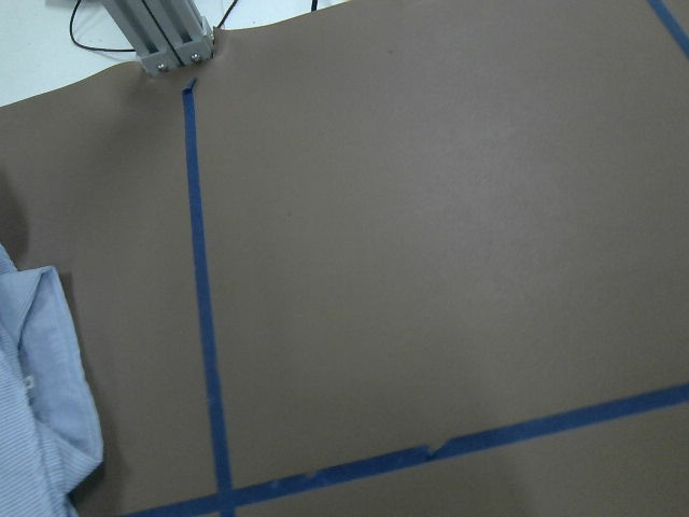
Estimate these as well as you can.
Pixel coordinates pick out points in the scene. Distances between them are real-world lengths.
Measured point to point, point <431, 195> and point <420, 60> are 134 mm apart.
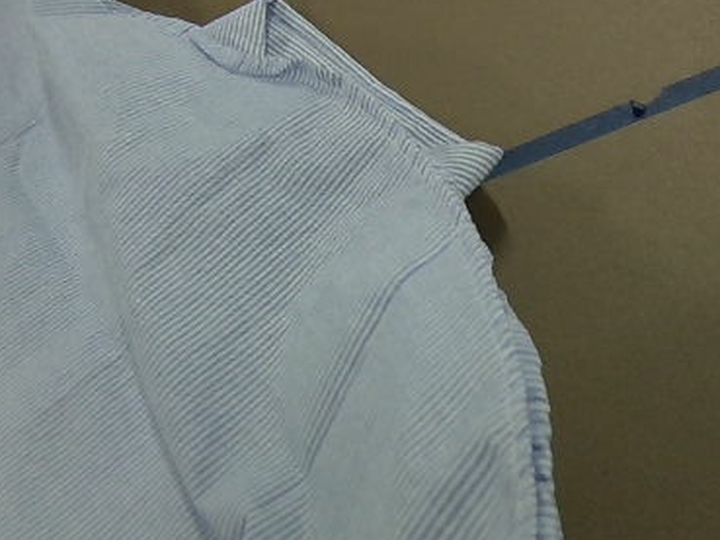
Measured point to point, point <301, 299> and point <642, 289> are 111 mm apart.
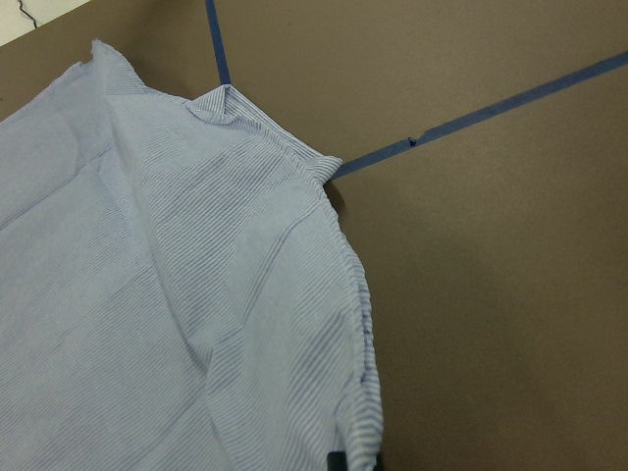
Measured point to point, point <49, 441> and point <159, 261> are 132 mm apart.
